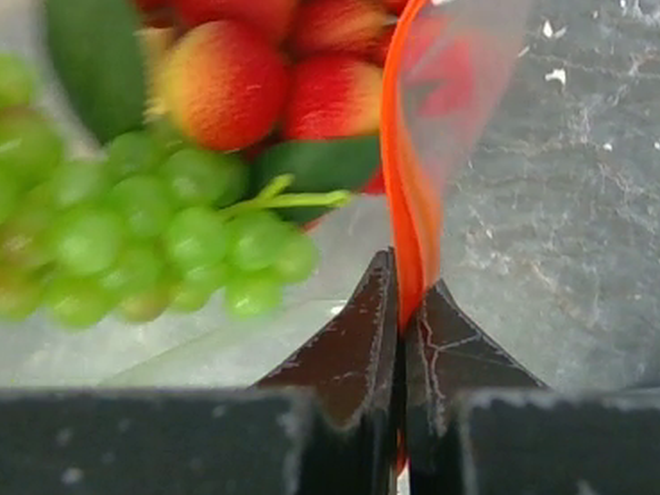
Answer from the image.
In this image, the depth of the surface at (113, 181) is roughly 20.9 cm.
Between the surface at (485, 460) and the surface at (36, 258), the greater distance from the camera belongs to the surface at (36, 258).
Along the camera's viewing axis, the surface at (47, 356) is 40.9 cm out.
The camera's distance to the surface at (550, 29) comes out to 35.0 cm.
